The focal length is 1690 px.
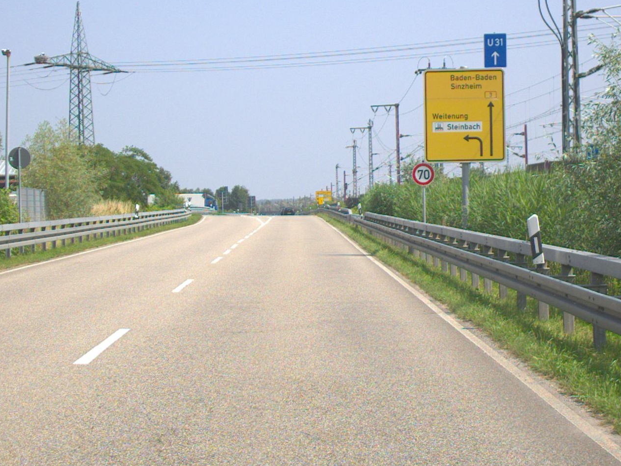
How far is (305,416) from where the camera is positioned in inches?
452

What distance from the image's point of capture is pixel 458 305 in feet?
72.7

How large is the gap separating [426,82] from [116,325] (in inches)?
1026

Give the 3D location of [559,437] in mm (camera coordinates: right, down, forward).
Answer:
(1542, 1262, 10471)

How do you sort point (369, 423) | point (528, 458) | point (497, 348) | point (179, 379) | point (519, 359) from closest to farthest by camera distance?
point (528, 458), point (369, 423), point (179, 379), point (519, 359), point (497, 348)

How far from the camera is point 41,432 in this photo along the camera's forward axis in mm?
10582

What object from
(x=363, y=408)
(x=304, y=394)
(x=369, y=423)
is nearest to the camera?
(x=369, y=423)

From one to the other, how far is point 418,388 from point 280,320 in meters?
6.68

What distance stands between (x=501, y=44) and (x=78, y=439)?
114ft

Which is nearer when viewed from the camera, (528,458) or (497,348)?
(528,458)

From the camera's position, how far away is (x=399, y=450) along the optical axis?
989 cm

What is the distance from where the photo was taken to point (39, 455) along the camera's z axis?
31.7 ft

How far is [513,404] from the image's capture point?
12059 mm

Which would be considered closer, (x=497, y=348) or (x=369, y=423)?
(x=369, y=423)

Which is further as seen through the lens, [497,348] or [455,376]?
[497,348]

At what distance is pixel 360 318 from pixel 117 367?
603cm

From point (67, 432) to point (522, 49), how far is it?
3443 cm

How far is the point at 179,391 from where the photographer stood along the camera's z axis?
12751 millimetres

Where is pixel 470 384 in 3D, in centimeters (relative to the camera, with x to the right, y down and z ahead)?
(126, 118, 1328)

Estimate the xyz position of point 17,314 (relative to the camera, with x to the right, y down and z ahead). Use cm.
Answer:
(-356, 98, 2054)

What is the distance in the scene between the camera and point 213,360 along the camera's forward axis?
15122 millimetres

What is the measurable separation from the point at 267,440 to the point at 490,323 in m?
9.00

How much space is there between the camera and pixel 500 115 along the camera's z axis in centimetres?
4387
